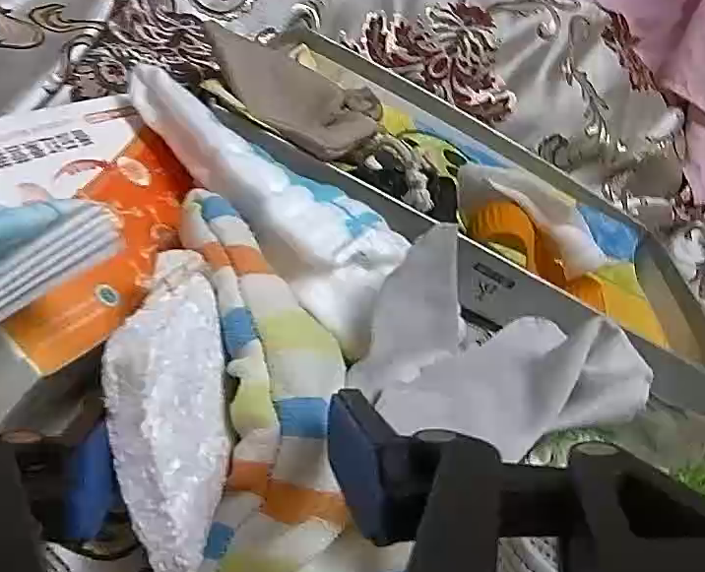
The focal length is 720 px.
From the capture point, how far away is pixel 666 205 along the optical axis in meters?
0.682

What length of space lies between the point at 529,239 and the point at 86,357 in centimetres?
28.4

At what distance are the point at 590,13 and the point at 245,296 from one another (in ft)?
2.041

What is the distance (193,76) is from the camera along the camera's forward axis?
400 mm

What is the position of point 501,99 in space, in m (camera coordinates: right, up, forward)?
(0.136, 0.162, 0.629)

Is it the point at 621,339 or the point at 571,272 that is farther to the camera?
the point at 571,272

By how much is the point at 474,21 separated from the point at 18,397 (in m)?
0.576

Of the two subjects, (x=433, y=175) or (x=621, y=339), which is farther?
(x=433, y=175)

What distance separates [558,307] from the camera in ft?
1.225

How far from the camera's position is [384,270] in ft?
0.729

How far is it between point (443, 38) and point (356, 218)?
44.1 cm

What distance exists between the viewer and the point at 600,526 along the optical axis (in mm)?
75

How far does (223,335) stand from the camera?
177 mm

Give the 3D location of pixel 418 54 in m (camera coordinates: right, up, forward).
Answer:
(0.062, 0.200, 0.617)

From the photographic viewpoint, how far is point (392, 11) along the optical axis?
0.612 metres

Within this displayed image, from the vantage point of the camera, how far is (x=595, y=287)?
0.410 m

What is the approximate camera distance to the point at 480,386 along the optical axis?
0.740ft

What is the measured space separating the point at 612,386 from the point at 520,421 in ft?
0.133

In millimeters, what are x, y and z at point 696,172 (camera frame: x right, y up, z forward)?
(390, 117, 749)

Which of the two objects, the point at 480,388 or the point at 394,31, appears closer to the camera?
the point at 480,388

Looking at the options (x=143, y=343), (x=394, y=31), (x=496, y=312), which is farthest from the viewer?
(x=394, y=31)

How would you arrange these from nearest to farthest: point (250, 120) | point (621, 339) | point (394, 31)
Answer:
point (621, 339)
point (250, 120)
point (394, 31)

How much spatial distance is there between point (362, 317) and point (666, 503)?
0.137 m
